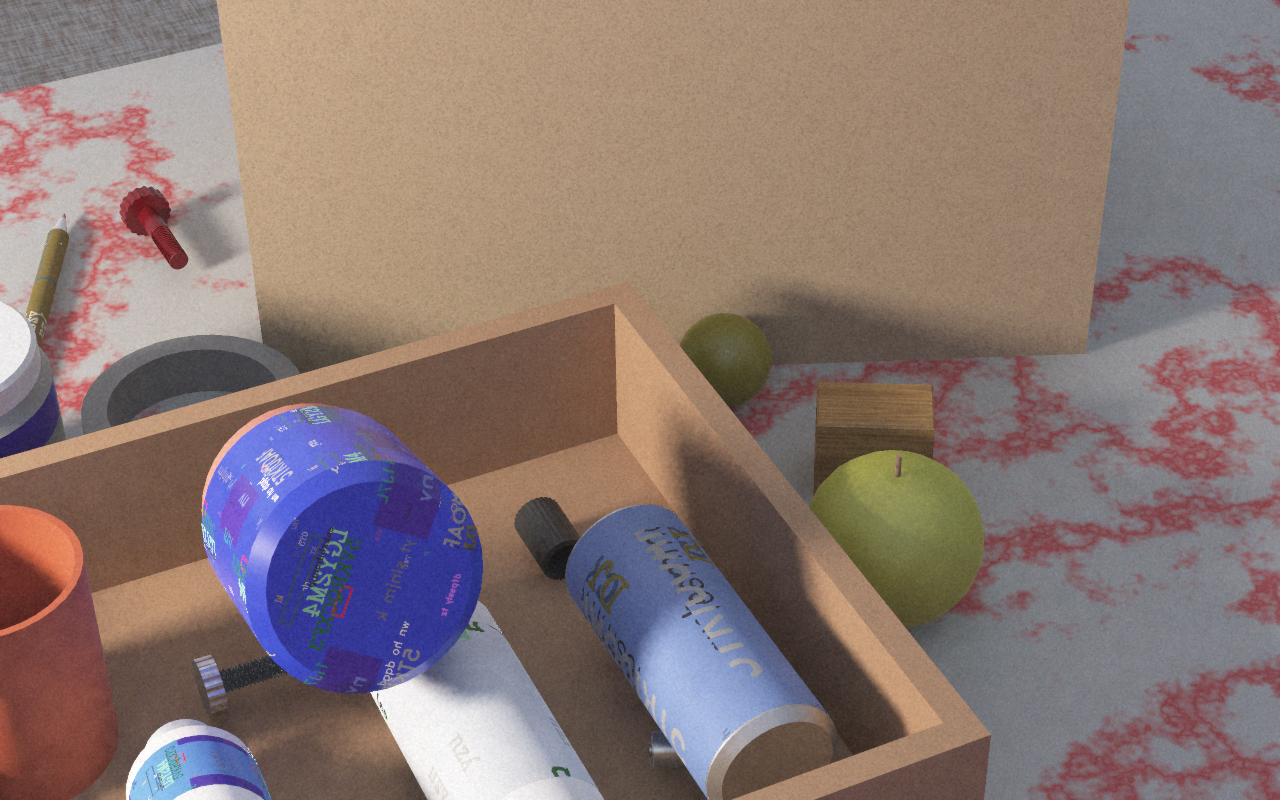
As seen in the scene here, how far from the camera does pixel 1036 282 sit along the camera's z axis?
111.8 centimetres

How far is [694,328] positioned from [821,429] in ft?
0.302

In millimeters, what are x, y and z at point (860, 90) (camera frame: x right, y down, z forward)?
(94, -132, 1051)

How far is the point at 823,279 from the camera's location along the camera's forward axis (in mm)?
1112

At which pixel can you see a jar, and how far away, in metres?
(340,548), 0.851 metres

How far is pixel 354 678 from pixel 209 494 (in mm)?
99

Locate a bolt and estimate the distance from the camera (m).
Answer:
(229, 680), 0.958 m

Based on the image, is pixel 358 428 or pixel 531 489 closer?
pixel 358 428

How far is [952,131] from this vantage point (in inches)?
41.97

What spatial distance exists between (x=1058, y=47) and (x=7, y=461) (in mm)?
468

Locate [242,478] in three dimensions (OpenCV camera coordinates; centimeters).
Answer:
(-14.4, 2.8, 88.7)

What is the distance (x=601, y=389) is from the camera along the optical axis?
3.540 ft

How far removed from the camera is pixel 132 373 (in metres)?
1.105

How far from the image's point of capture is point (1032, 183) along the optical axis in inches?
42.71

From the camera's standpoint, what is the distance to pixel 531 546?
1.022 meters

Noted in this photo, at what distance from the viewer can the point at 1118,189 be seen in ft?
4.111

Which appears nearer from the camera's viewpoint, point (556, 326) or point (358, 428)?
point (358, 428)

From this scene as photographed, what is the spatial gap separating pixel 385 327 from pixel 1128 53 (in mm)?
482

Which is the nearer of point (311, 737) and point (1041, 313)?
point (311, 737)
